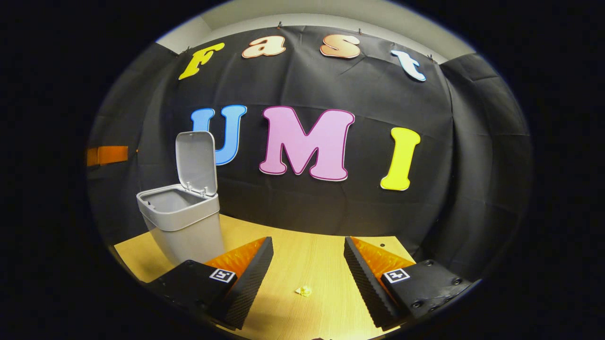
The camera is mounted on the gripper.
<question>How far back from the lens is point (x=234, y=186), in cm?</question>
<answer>Approximately 64.2 centimetres.</answer>
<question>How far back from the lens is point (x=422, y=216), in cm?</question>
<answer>Approximately 59.8 centimetres.</answer>
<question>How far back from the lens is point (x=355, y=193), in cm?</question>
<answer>Approximately 59.7 centimetres.</answer>
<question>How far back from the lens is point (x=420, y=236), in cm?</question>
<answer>Approximately 63.2 centimetres.</answer>
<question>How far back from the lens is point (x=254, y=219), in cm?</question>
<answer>Approximately 69.9 centimetres.</answer>
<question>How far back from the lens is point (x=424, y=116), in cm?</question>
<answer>Approximately 47.4 centimetres.</answer>
